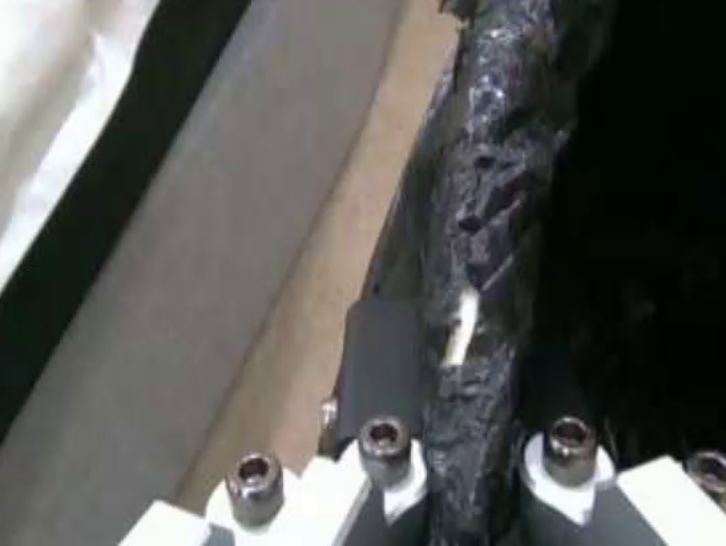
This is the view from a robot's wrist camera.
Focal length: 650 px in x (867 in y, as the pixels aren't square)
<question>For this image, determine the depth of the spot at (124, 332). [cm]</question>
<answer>52.8 cm</answer>
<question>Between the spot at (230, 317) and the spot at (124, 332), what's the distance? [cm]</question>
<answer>12.3 cm</answer>
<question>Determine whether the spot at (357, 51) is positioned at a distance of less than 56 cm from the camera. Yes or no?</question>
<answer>no</answer>
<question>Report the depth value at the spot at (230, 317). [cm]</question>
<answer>63.4 cm</answer>
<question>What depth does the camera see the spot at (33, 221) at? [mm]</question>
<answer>378 mm</answer>
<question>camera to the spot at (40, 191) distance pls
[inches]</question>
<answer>14.9 in</answer>
